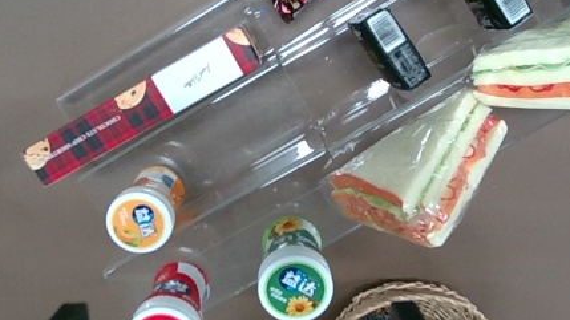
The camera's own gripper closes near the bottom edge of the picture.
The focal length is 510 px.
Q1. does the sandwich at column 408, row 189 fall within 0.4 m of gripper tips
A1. yes

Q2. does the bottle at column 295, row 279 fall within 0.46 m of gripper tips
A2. yes

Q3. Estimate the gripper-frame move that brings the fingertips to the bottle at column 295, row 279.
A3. right by 0.022 m / down by 0.080 m / forward by 0.204 m

